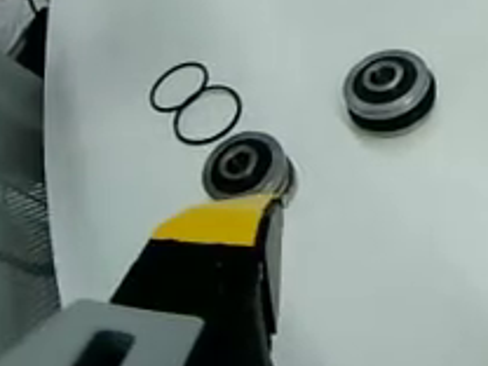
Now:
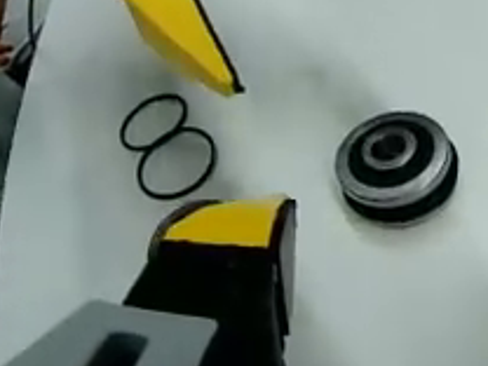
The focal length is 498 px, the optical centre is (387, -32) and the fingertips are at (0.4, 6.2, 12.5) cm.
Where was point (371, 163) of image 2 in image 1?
[370, 87]
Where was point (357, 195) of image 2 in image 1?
[360, 111]
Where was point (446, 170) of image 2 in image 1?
[426, 90]
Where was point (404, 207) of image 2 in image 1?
[397, 117]
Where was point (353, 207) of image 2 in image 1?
[358, 124]
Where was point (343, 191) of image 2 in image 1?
[349, 109]
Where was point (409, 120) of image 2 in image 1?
[397, 56]
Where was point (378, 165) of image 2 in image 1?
[376, 88]
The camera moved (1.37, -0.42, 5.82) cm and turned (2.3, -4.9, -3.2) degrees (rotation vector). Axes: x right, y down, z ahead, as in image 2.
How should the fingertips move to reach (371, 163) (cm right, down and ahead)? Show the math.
In image 1: (370, 87)
Lens distortion: too large to triangulate
Depth by eye: about 16.0 cm
Right of the camera: about -0.5 cm
Down from the camera: about 6.6 cm
From the fingertips = (right, down, depth) - fingertips = (-0.5, 6.6, 16.0) - (0.4, 6.2, 12.5) = (-0.9, 0.4, 3.5) cm
Between the fingers? no
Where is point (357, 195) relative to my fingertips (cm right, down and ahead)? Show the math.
In image 1: (360, 111)
Lens distortion: too large to triangulate
Depth by eye: about 15.5 cm
Right of the camera: about -1.0 cm
Down from the camera: about 7.7 cm
From the fingertips = (right, down, depth) - fingertips = (-1.0, 7.7, 15.5) - (0.4, 6.2, 12.5) = (-1.4, 1.5, 3.0) cm
Between the fingers? no
